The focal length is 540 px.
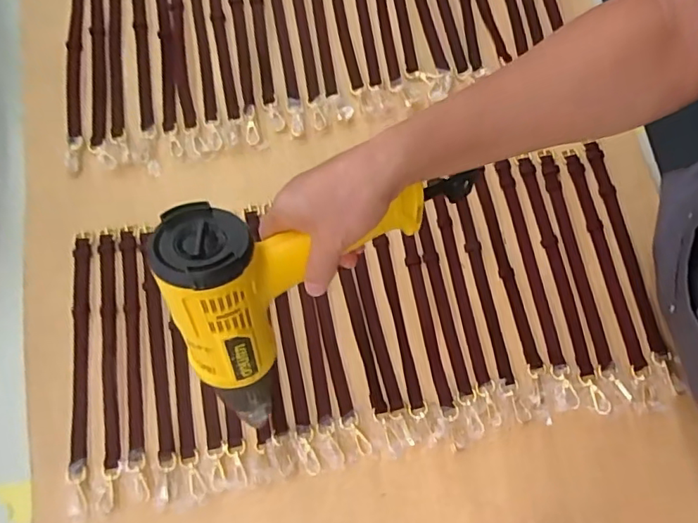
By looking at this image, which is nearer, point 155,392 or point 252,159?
point 155,392

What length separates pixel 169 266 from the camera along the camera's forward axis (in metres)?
0.363

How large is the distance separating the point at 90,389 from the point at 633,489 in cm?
62.7

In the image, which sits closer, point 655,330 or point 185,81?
point 655,330

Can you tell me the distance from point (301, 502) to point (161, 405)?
0.644ft

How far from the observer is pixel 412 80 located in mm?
731

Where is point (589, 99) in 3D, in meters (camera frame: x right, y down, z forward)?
(0.160, -0.106, 0.351)

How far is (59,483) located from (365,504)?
337 mm

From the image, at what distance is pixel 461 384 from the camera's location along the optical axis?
59.8 cm

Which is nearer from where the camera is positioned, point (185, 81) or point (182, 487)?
point (182, 487)

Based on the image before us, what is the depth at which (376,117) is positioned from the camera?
2.393ft

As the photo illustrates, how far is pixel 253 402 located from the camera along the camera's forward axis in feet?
1.650

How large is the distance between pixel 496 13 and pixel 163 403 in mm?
653

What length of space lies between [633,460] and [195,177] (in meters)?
0.638

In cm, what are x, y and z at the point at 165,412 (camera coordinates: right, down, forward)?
(-20.8, 17.6, 63.6)

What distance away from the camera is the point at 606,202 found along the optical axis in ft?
2.078

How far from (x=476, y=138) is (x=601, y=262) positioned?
35.1 cm

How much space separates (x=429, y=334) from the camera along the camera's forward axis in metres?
0.631

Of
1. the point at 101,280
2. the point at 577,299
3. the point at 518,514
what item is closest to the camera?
the point at 518,514

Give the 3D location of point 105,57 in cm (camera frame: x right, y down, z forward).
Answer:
(-32.4, -27.2, 81.1)

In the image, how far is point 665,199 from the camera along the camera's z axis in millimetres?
611

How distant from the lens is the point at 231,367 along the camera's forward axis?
1.430 feet

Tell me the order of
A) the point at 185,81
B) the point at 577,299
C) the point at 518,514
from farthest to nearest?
the point at 185,81 → the point at 577,299 → the point at 518,514
